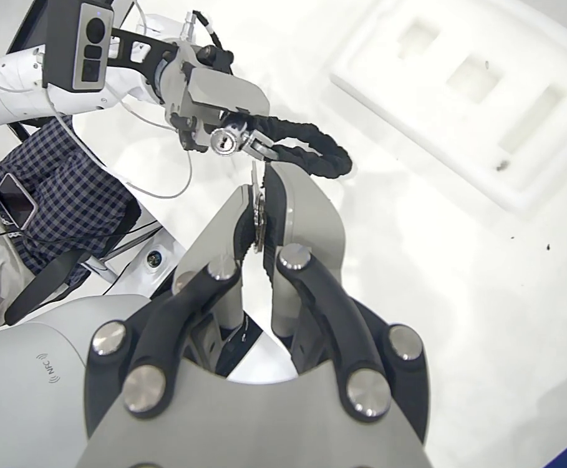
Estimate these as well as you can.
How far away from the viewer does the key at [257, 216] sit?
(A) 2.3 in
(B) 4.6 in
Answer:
(B) 4.6 in
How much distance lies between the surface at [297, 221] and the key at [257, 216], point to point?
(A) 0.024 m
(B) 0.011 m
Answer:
(A) 0.024 m
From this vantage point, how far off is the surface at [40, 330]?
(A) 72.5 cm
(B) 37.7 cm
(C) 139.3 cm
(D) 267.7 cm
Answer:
(B) 37.7 cm
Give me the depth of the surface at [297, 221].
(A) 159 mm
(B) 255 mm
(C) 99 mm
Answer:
(C) 99 mm
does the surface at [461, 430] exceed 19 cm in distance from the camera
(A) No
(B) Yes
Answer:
(B) Yes
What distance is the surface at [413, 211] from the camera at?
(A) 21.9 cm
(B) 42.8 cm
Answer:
(B) 42.8 cm
